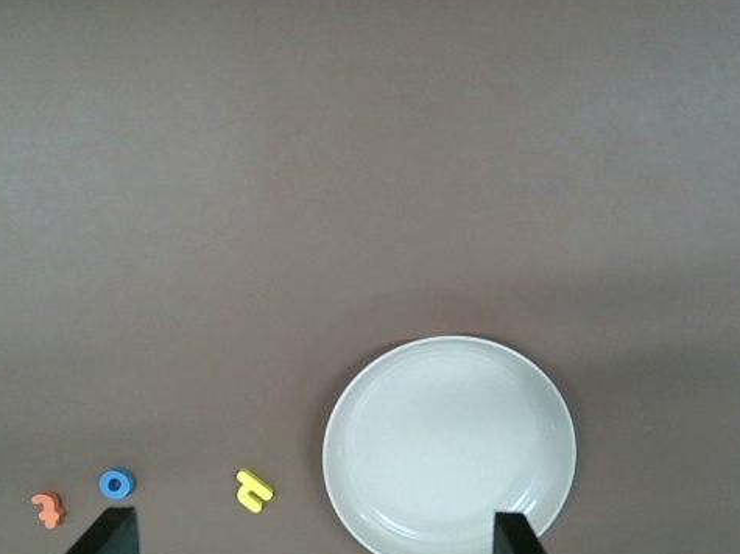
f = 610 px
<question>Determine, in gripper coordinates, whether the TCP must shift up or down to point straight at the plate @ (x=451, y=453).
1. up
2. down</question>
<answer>2</answer>
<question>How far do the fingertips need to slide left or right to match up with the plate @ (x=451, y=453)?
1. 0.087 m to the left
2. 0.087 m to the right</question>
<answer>2</answer>
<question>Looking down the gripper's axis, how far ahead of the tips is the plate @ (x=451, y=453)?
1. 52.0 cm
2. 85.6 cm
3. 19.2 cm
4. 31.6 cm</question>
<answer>4</answer>
